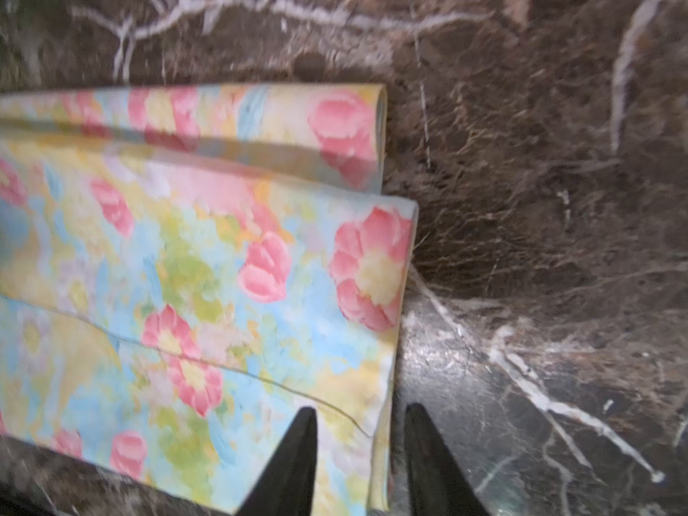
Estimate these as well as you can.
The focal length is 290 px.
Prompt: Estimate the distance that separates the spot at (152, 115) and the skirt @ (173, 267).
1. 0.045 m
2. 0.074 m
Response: 2

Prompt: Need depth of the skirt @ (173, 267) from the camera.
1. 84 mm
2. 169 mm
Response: 2

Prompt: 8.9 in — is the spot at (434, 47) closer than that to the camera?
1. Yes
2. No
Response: 1

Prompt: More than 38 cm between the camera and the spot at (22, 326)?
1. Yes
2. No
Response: 2

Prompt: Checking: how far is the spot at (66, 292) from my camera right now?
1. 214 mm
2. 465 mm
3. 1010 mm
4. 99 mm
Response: 1

